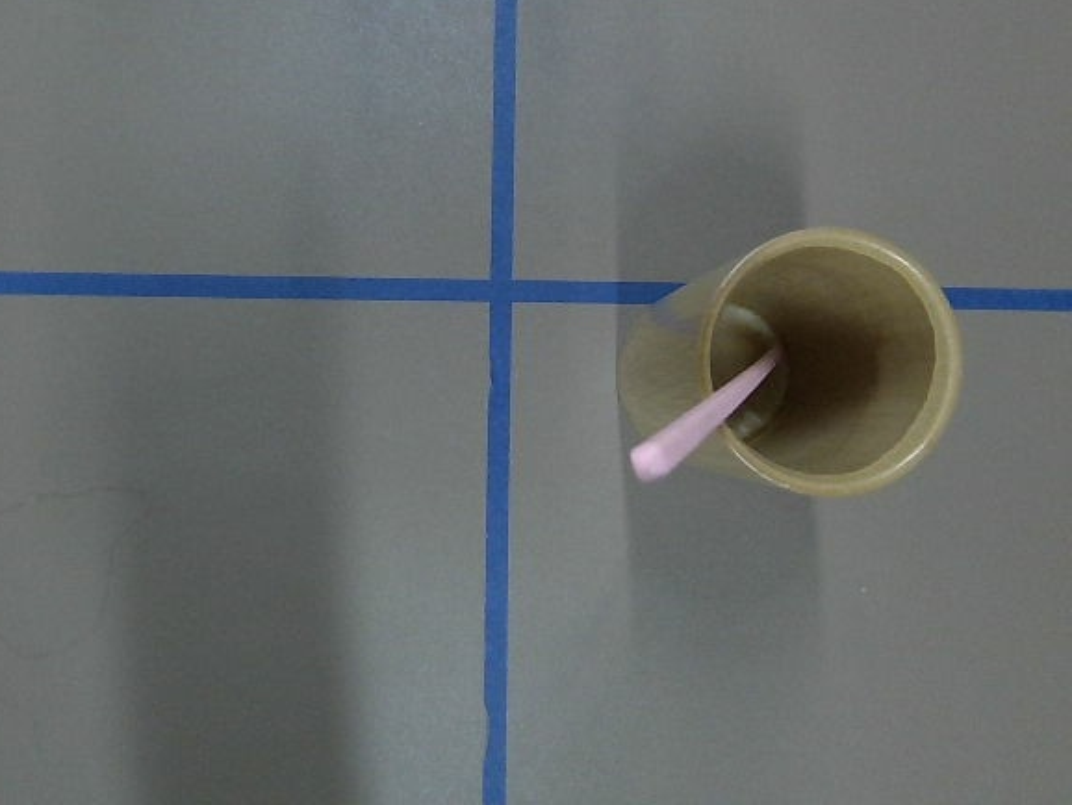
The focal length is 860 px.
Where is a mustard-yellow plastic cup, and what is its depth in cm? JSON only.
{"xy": [833, 360], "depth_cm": 34.2}
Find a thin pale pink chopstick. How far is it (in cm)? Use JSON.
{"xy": [703, 416], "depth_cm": 22.6}
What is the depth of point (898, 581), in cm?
38.7
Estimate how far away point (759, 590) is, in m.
0.384
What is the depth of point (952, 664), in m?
0.386
